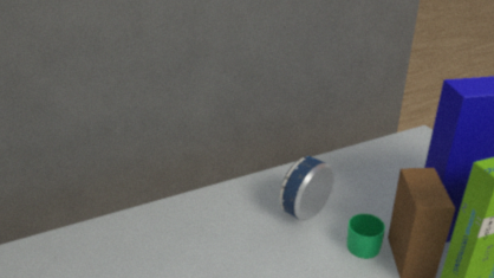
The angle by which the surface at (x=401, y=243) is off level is 90 degrees.
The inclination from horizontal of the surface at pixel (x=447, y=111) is 90 degrees.
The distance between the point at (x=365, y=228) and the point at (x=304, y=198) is 0.092 m.
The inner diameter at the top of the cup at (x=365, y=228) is 0.043 m.
